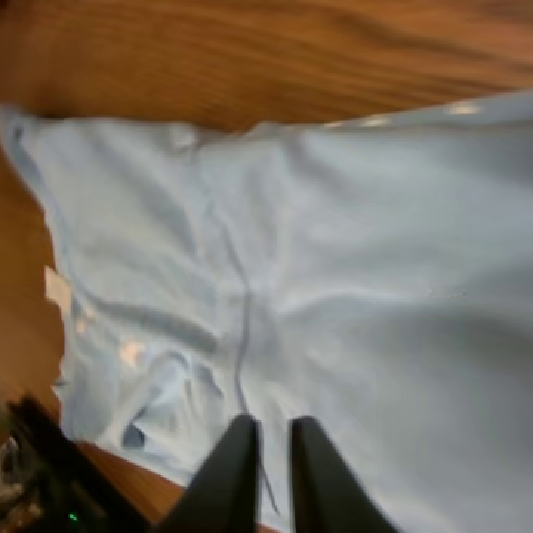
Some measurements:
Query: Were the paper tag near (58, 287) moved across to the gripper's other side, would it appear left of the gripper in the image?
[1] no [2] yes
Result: 1
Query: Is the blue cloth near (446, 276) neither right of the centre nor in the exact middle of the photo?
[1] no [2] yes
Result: 1
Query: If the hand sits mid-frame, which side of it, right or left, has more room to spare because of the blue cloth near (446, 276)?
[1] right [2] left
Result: 2
